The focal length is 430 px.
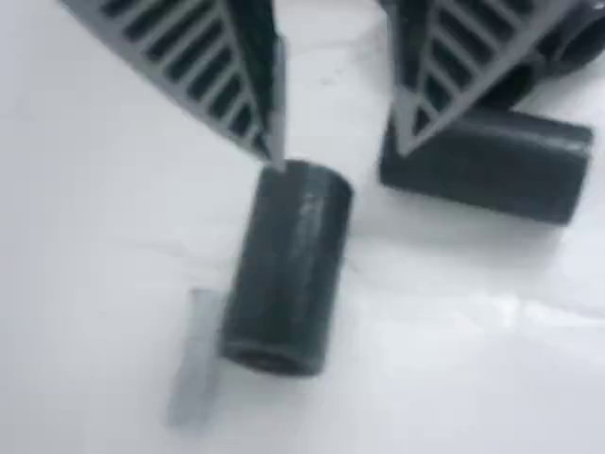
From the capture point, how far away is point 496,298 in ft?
0.630

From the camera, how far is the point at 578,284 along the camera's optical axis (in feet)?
0.611

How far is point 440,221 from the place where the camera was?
188mm

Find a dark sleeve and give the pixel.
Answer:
(288, 269)

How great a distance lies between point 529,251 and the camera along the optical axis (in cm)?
18.5

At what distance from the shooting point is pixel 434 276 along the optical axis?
193mm

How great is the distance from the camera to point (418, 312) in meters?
0.196

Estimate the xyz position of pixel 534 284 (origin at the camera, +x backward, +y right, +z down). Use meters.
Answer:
(-0.189, 0.104, 0.028)

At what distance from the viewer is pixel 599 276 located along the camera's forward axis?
0.183 m

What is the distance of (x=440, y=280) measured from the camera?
19.3 centimetres
